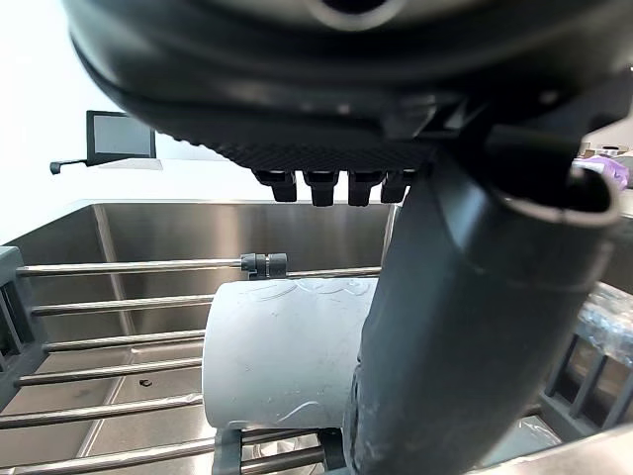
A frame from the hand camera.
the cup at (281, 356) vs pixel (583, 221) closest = pixel (583, 221)
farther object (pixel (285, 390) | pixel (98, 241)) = pixel (98, 241)
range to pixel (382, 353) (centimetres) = 7
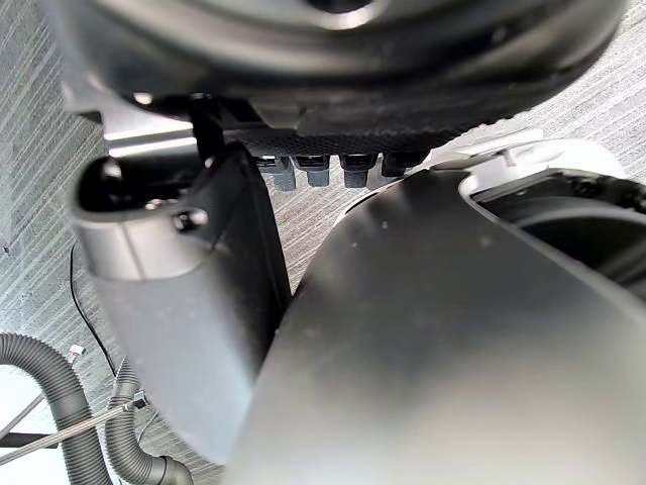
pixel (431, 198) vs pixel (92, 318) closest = pixel (431, 198)
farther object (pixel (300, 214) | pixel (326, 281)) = pixel (300, 214)
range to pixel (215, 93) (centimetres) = 5
